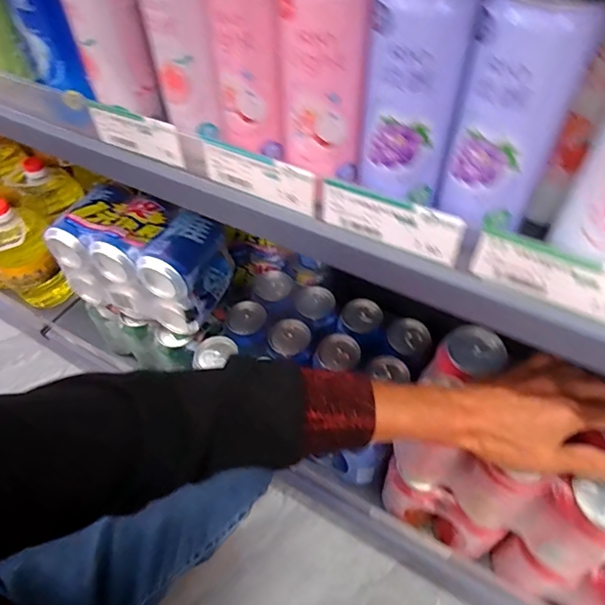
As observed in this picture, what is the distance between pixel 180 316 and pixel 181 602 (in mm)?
392

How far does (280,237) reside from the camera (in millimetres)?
379

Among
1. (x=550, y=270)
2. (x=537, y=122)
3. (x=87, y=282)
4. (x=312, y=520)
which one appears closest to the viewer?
(x=537, y=122)

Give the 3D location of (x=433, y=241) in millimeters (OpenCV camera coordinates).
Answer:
(84, -39, 298)

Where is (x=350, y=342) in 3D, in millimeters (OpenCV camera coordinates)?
(59, 49, 574)

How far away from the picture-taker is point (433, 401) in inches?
14.05

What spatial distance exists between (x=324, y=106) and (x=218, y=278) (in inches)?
13.24

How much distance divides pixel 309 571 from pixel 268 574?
0.058 meters

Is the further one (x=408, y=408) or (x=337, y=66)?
(x=408, y=408)

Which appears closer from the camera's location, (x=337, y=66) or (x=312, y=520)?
(x=337, y=66)

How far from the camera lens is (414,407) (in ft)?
1.151

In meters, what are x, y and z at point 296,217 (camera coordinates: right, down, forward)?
(-0.005, -0.063, 0.346)

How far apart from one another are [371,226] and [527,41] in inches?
5.27

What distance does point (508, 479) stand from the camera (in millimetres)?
371

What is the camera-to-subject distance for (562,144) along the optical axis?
0.905ft

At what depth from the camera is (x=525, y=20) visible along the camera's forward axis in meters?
0.223

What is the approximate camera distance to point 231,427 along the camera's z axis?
318 mm

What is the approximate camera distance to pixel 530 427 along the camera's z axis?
340mm

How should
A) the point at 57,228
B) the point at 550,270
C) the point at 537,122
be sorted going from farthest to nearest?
the point at 57,228
the point at 550,270
the point at 537,122

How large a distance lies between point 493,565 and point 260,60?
54.9 cm

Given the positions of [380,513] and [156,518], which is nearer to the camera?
[156,518]

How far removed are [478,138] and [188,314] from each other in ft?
1.280

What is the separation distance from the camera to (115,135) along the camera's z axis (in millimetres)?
402
